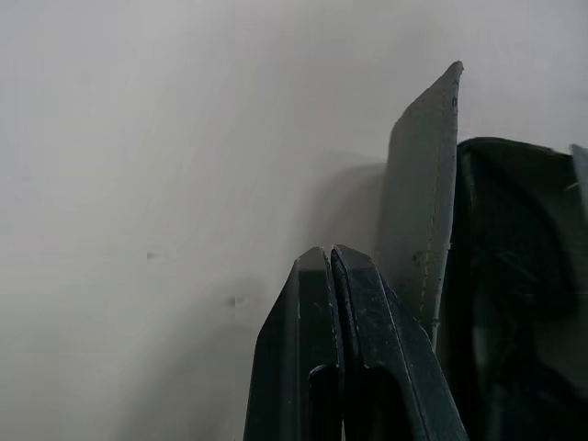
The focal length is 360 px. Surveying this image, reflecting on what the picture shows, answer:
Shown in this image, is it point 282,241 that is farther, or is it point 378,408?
point 282,241

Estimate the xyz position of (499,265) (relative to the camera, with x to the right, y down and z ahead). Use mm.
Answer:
(68, 14, 118)

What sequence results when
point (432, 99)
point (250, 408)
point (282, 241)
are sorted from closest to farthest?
1. point (250, 408)
2. point (432, 99)
3. point (282, 241)

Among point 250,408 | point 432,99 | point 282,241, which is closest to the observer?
point 250,408

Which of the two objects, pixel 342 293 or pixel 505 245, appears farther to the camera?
pixel 505 245

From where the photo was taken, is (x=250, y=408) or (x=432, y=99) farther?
(x=432, y=99)

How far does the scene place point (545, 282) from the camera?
11.6 cm

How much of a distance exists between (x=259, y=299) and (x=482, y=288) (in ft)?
0.244

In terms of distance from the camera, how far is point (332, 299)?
6.9 cm

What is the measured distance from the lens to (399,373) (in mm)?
56

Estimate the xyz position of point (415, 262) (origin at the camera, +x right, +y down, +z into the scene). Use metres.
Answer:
(0.028, 0.009, 0.082)

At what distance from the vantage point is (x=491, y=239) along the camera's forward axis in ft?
0.399

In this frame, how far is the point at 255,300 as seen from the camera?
0.412 feet

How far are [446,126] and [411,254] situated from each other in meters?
0.036

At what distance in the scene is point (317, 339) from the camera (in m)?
0.061

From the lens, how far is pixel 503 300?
114 millimetres

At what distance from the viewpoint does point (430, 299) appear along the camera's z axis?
7.5cm

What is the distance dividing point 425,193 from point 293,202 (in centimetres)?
6.5

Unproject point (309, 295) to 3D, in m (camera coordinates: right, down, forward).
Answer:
(0.003, 0.014, 0.070)

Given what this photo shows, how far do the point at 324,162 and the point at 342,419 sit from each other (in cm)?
11.2

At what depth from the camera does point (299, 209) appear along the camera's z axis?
144 mm
